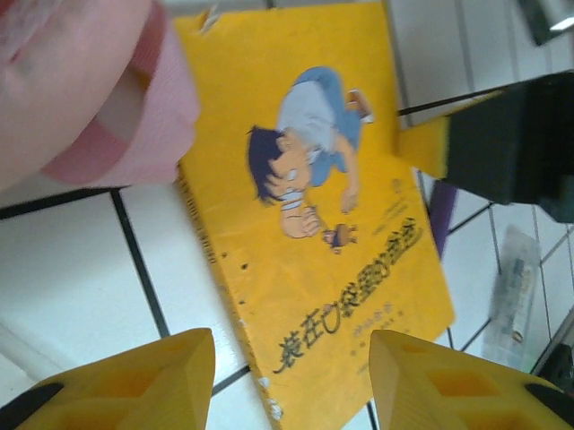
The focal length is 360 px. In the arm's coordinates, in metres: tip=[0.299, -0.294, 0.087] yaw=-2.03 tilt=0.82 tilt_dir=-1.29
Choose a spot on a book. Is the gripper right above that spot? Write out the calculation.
Book: at (332, 224)
Spot straight below the gripper: (182, 303)
Error right in the picture ~ 0.075 m
Error up in the picture ~ 0.035 m
Picture right, in the arm's axes = (cos(yaw), sin(yaw)) = (cos(-2.03), sin(-2.03)) = (-0.443, -0.896)
Picture up, in the arm's axes = (-sin(yaw), cos(yaw)) = (0.896, -0.443)
Move = error right * picture right + error up * picture up = 0.075 * (-0.443, -0.896) + 0.035 * (0.896, -0.443) = (-0.002, -0.083) m
Goal = tip + move = (0.299, -0.294) + (-0.002, -0.083) = (0.297, -0.377) m
Distance to move = sqrt((-0.002)**2 + (-0.083)**2) = 0.083 m
Lined up (within 0.02 m)? 0.083 >= 0.02, so no
